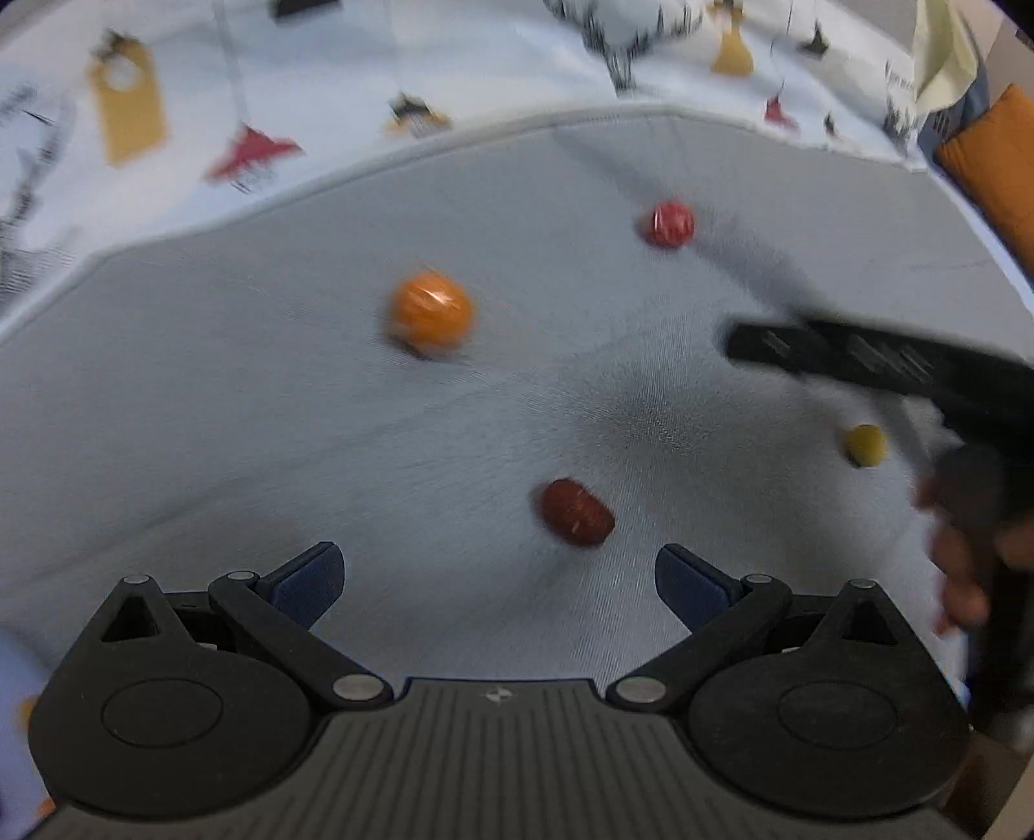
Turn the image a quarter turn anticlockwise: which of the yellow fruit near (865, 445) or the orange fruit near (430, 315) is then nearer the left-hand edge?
The orange fruit

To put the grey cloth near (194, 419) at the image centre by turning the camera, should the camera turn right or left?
Left

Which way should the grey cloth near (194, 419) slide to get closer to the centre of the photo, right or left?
Right

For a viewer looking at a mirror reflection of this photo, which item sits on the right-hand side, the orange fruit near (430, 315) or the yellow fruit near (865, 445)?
The orange fruit

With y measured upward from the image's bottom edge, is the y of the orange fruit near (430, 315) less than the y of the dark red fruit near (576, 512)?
No

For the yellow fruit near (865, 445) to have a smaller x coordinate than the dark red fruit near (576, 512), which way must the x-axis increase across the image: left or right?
Left

